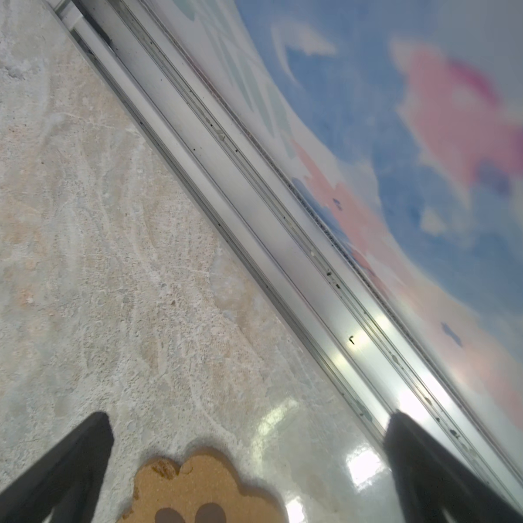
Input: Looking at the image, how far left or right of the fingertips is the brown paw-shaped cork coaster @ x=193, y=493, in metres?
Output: Something like 0.032 metres to the left.
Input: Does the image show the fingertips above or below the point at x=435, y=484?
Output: In the image, the fingertips are above the point at x=435, y=484.
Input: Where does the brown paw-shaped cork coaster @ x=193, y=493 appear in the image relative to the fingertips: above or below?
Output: The brown paw-shaped cork coaster @ x=193, y=493 appears below the fingertips in the image.
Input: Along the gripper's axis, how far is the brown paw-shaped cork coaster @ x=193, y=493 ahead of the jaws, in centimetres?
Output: 4.2 centimetres in the pointing direction.
